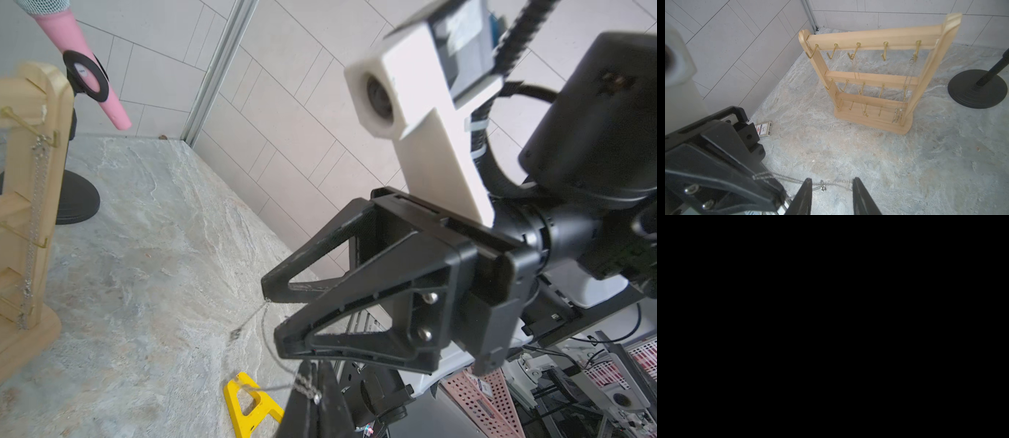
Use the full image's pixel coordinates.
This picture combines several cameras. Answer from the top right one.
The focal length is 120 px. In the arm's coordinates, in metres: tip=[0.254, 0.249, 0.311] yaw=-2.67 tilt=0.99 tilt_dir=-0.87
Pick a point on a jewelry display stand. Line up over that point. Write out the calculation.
Jewelry display stand: pixel (869, 78)
Going straight down, the gripper lands at: (867, 183)
Gap right in the picture ≈ 0.046 m
Gap up in the picture ≈ 0.187 m
Picture right, in the arm's axes = (cos(yaw), sin(yaw)) = (cos(-2.67), sin(-2.67)) = (-0.891, -0.454)
Picture up, in the arm's axes = (-sin(yaw), cos(yaw)) = (0.454, -0.891)
Move = gap right · picture right + gap up · picture up = 0.046 · (-0.891, -0.454) + 0.187 · (0.454, -0.891) = (0.044, -0.188) m
Goal = tip + move = (0.254, 0.249) + (0.044, -0.188) = (0.298, 0.061) m
Distance to move = √(0.044² + (-0.188)²) = 0.193 m
Lined up already (within 0.02 m)? 0.193 ≥ 0.02, so no
